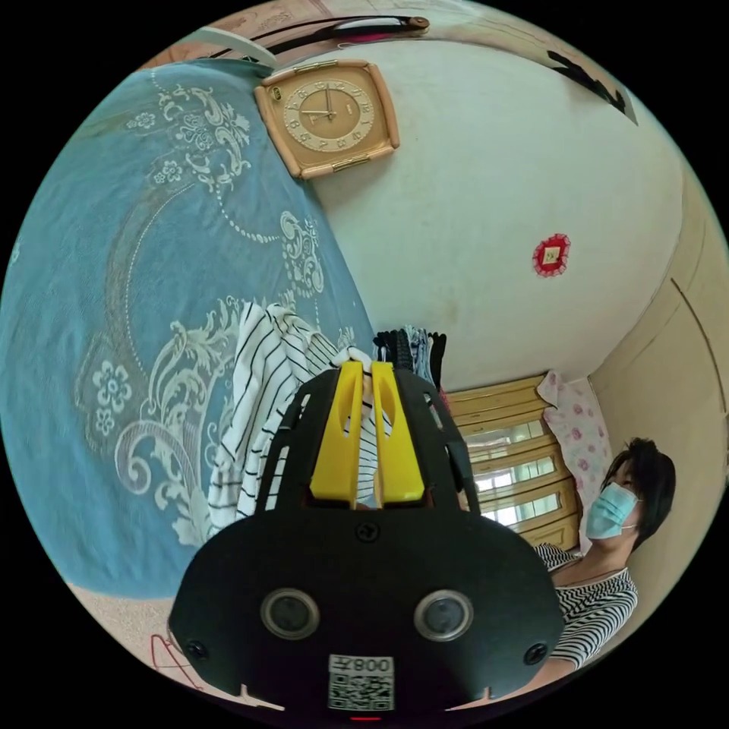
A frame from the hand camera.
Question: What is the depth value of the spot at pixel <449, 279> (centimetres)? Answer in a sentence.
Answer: The spot at pixel <449, 279> has a depth from the camera of 101.5 cm.

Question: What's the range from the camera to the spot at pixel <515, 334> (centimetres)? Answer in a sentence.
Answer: Relative to the camera, the spot at pixel <515, 334> sits at a depth of 139.1 cm.

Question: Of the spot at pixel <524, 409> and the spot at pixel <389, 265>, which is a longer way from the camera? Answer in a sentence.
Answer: Comparing the spot at pixel <524, 409> with the spot at pixel <389, 265>, the object at greater depth is the spot at pixel <524, 409>.

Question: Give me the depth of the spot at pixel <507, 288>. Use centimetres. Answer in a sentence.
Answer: The depth at the spot at pixel <507, 288> is 103.6 cm.

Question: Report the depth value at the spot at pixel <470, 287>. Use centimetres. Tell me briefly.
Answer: The spot at pixel <470, 287> sits 105.3 cm from the camera.

